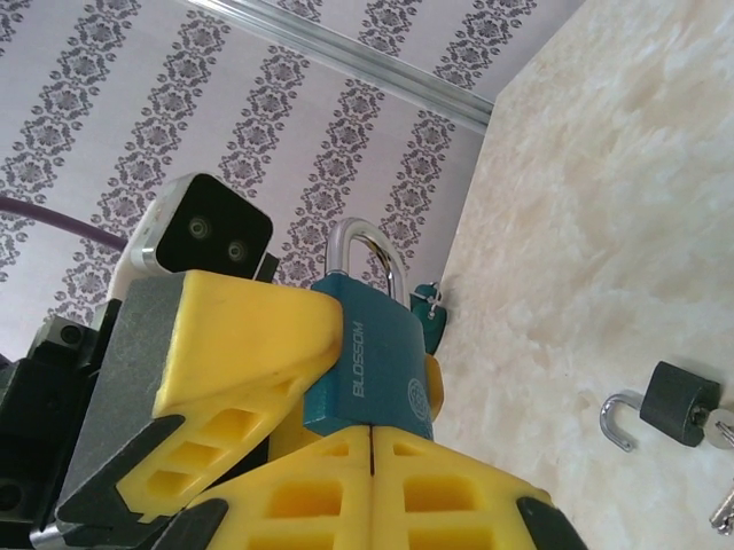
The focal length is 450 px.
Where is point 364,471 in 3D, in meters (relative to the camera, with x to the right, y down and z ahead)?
(0.000, 0.030, 0.071)

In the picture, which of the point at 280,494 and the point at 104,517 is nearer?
the point at 280,494

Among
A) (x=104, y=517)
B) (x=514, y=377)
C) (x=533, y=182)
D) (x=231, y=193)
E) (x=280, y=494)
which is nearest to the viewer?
(x=280, y=494)

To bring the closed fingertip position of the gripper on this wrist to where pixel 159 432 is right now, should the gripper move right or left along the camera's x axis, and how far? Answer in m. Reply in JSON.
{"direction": "left", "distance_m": 0.041}

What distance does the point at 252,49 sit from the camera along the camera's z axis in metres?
0.728

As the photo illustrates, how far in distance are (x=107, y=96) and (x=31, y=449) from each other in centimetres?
71.3

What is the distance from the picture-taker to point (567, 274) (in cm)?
35.5

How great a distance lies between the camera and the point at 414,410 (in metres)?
0.104

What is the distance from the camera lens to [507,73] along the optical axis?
684 millimetres

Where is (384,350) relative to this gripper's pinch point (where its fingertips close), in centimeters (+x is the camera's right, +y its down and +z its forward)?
(0.3, -1.9, 1.2)

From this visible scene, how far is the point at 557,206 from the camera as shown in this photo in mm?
407

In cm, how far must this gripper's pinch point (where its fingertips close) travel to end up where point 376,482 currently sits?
2.6

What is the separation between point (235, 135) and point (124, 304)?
2.128ft

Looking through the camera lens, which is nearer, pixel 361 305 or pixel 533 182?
pixel 361 305

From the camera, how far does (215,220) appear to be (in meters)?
0.174

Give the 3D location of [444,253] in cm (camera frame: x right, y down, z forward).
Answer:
(12.9, -4.3, 75.4)

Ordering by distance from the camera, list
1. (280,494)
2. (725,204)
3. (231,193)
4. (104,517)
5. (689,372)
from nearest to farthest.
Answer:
(280,494) < (104,517) < (231,193) < (689,372) < (725,204)

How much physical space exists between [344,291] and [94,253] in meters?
0.669

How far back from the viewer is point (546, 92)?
1.728 ft

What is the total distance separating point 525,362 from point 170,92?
25.69 inches

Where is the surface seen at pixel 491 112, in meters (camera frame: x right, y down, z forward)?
(0.212, -0.286, 0.769)

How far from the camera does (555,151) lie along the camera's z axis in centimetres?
45.2

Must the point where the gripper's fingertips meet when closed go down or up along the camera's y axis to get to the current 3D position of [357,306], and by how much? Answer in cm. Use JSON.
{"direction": "up", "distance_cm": 2.9}

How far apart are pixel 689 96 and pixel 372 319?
306 mm

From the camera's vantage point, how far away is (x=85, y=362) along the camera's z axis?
5.03 inches
